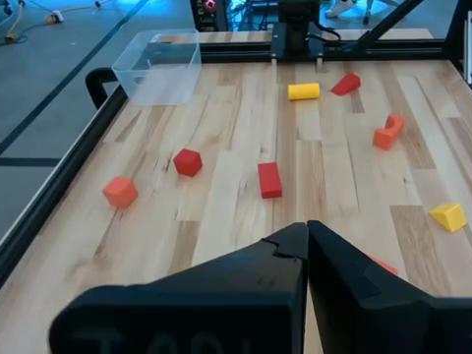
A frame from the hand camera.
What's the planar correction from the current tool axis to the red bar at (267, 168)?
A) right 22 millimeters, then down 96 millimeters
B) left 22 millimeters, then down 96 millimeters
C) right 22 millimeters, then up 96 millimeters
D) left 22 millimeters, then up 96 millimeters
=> B)
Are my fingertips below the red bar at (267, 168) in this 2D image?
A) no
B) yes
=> B)
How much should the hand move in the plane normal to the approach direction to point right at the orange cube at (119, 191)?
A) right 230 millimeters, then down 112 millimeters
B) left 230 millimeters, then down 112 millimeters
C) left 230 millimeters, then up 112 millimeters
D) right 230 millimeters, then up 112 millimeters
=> B)
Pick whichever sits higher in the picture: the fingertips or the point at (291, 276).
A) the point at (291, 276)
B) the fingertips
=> B)
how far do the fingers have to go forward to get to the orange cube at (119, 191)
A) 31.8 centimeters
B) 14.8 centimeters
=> A)
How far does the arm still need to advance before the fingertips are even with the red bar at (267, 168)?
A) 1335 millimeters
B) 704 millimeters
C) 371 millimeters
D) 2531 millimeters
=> C)
